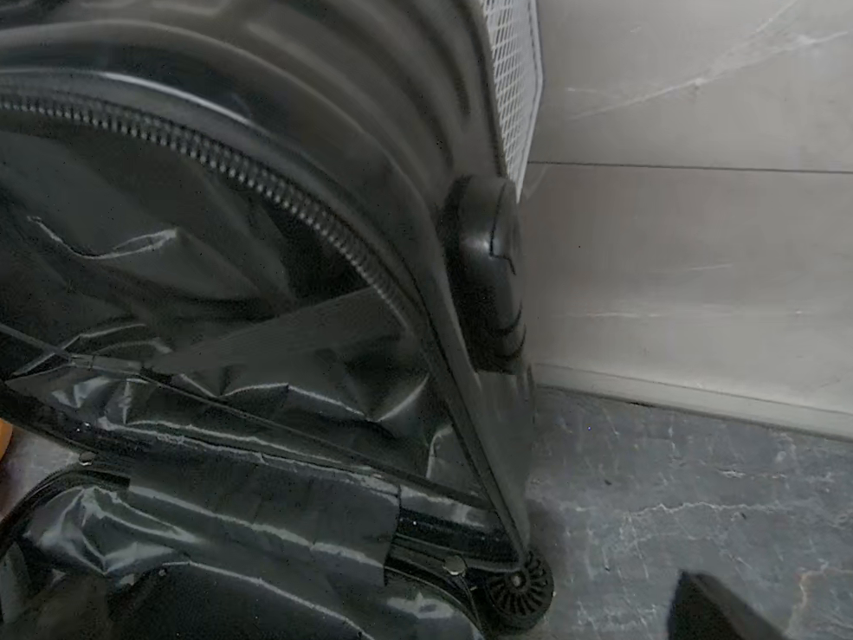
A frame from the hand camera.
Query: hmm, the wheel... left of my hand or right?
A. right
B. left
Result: A.
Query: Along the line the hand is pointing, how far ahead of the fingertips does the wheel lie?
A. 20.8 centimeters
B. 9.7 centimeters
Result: A.
